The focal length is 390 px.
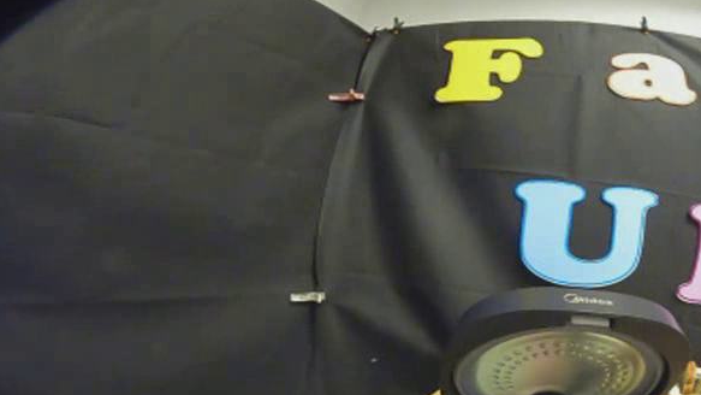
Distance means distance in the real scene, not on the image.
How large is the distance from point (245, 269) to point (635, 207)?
938mm

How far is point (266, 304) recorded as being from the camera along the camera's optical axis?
0.949 metres

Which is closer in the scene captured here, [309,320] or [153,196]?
[153,196]

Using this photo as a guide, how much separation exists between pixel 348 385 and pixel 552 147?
943 millimetres

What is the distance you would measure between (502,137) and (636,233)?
0.416 meters

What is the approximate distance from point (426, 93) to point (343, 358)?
0.879 m

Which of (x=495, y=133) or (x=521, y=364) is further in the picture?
(x=495, y=133)

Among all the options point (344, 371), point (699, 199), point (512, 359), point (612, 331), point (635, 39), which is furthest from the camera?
point (344, 371)

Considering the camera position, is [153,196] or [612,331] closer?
[612,331]

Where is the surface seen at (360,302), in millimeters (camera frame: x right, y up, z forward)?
(20, -325, 1019)

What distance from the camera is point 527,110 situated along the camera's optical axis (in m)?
0.861

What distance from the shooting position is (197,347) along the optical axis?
0.797m

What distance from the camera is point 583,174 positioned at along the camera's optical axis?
2.518 ft

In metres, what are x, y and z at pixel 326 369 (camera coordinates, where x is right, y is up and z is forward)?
(-0.096, -0.567, 1.042)

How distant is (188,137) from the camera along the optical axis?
80.2 centimetres

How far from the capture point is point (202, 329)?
81.3cm

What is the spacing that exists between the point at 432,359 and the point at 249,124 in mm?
825

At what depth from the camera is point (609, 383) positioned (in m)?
0.266

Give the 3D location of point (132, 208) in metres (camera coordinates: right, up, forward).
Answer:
(-0.460, 0.003, 0.712)

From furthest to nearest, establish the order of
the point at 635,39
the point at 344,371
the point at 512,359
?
the point at 344,371, the point at 635,39, the point at 512,359

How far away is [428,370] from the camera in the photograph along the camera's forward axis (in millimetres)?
909

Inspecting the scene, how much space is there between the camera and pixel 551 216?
796mm

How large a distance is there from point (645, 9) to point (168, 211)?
133.4 cm
